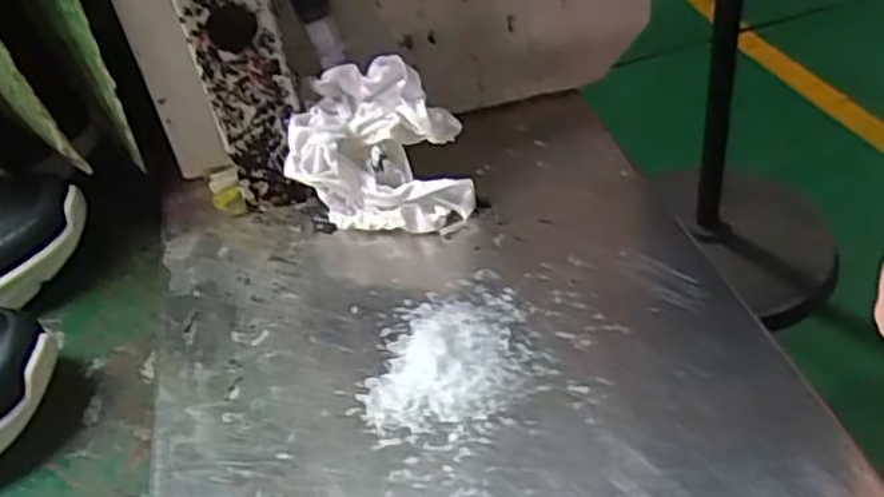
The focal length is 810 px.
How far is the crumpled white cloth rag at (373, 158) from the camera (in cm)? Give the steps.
Edges: (287, 177), (470, 178)
True span ≈ 8.5 cm
Span in the image = √((470 - 287)² + (178 - 177)²) = 183 px
Depth = focal length × true span / span in the image = 810 × 8.5 / 183 = 37.6 cm
